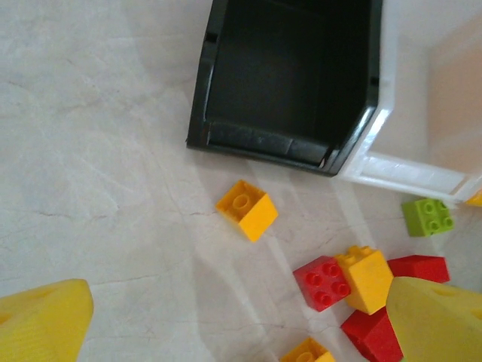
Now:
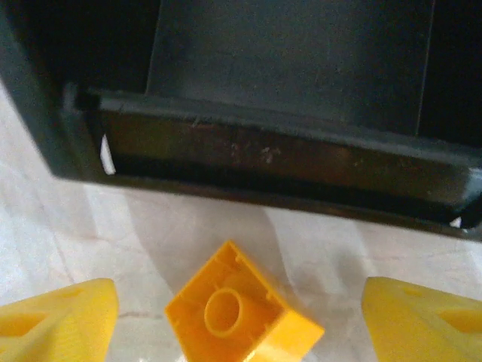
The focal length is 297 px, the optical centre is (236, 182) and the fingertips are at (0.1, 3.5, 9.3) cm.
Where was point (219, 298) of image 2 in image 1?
[238, 199]
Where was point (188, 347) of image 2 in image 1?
[227, 214]
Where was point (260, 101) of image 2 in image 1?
[259, 121]
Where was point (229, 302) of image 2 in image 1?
[242, 201]
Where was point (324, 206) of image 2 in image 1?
[275, 159]
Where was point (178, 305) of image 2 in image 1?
[222, 203]
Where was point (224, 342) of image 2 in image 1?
[241, 212]
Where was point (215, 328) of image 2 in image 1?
[237, 206]
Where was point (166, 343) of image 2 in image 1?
[212, 226]
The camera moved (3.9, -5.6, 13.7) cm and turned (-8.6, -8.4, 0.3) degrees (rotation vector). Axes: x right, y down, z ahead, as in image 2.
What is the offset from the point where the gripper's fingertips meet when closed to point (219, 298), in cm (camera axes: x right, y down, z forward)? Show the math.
Same point in image 1: (238, 199)
Lens distortion: small
Corrected for the turn = (238, 199) rotated by (8.6, 8.4, -0.3) degrees = (282, 154)
Shift in y = 154 - 298 = -144 px
Pixels from centre = 154 - 182 = -28 px
Depth = (focal length * move down - pixels from centre * move ahead) / shift = (297 * (-5.6) - (-28) * 13.7) / (-144) = (-1663.2 - (-383.6)) / (-144) = -1279.6 / (-144) = 8.9 cm
Right of the camera = (x - centre x) * depth / focal length = (219 - 236) * 8.9 / 297 = -0.5 cm
Down from the camera = (y - centre y) * depth / focal length = (298 - 182) * 8.9 / 297 = 3.5 cm
From the fingertips = (right, down, depth) - fingertips = (-0.5, 3.5, 8.9) - (0.1, 3.5, 9.3) = (-0.6, 0.0, -0.4) cm
Between the fingers? yes
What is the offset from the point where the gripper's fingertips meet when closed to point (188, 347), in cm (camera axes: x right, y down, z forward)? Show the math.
Same point in image 1: (227, 214)
Lens distortion: small
Corrected for the turn = (227, 214) rotated by (8.6, 8.4, -0.3) degrees = (271, 169)
Shift in y = 169 - 347 = -178 px
Pixels from centre = 169 - 182 = -13 px
Depth = (focal length * move down - pixels from centre * move ahead) / shift = (297 * (-5.6) - (-13) * 13.7) / (-178) = (-1663.2 - (-178.1)) / (-178) = -1485.1 / (-178) = 8.3 cm
Right of the camera = (x - centre x) * depth / focal length = (188 - 236) * 8.3 / 297 = -1.3 cm
Down from the camera = (y - centre y) * depth / focal length = (347 - 182) * 8.3 / 297 = 4.6 cm
From the fingertips = (right, down, depth) - fingertips = (-1.3, 4.6, 8.3) - (0.1, 3.5, 9.3) = (-1.4, 1.1, -1.0) cm
Between the fingers? yes
